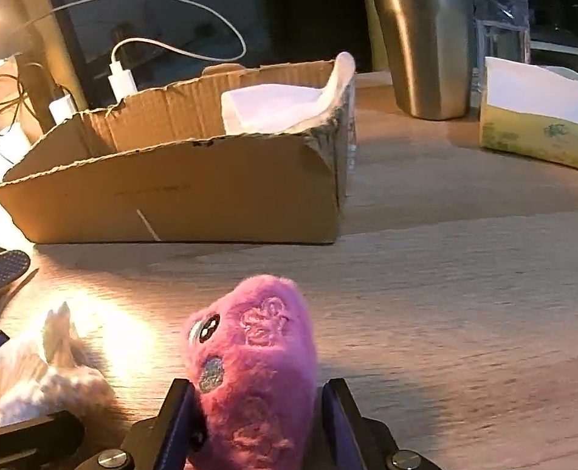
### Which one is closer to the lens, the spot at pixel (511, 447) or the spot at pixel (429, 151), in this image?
Depth-wise, of the spot at pixel (511, 447) and the spot at pixel (429, 151), the nearer is the spot at pixel (511, 447).

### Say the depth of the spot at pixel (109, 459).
The picture puts the spot at pixel (109, 459) at a depth of 2.6in.

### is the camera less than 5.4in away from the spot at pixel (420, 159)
Nope

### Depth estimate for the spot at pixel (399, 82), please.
The picture puts the spot at pixel (399, 82) at a depth of 12.4in.

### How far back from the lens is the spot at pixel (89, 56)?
The estimated depth of the spot at pixel (89, 56) from the camera is 22.6in.

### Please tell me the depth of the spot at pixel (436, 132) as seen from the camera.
The camera is separated from the spot at pixel (436, 132) by 11.4in.

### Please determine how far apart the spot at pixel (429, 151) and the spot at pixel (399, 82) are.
The distance from the spot at pixel (429, 151) to the spot at pixel (399, 82) is 3.6in.

